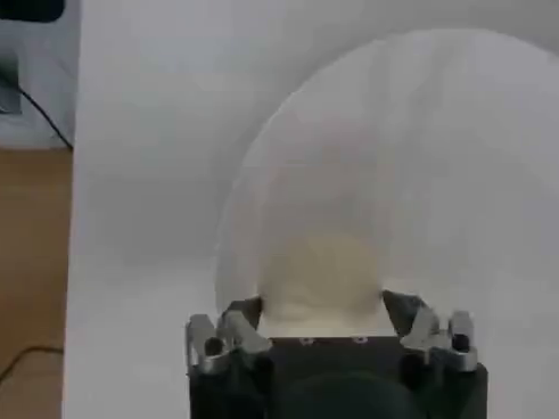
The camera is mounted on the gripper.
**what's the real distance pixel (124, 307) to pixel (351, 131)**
About 18.4 centimetres apart.

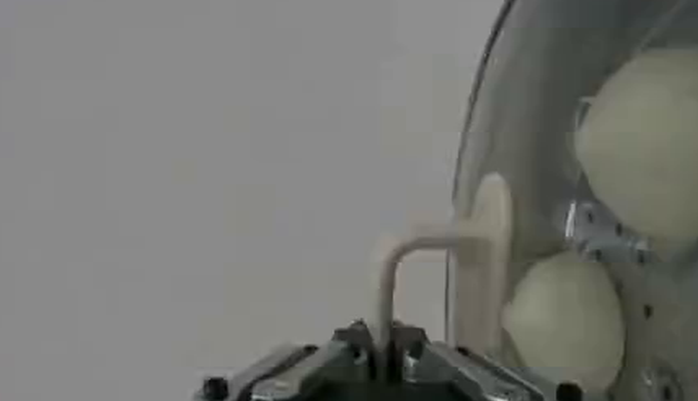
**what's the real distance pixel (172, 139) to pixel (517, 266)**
About 32.6 centimetres apart.

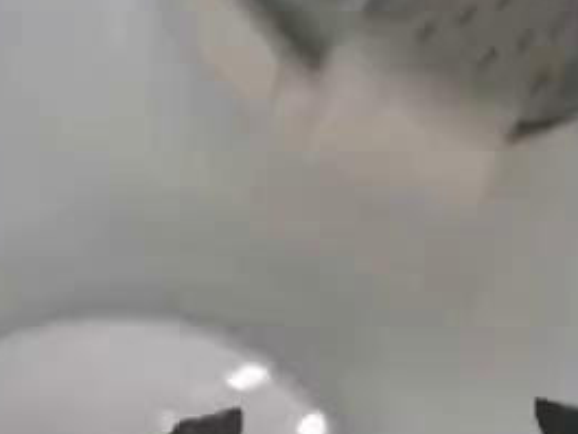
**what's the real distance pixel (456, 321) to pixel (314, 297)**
About 10.8 centimetres apart.

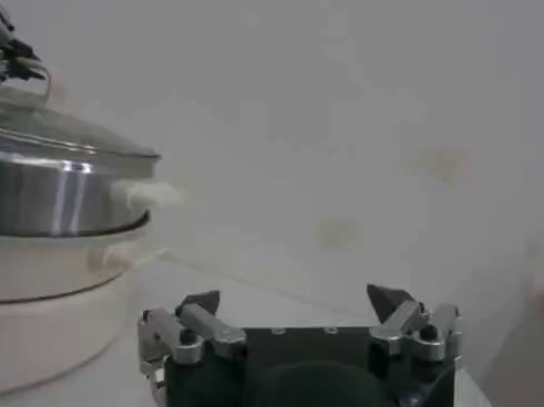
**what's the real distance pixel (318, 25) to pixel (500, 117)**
About 35.6 centimetres apart.

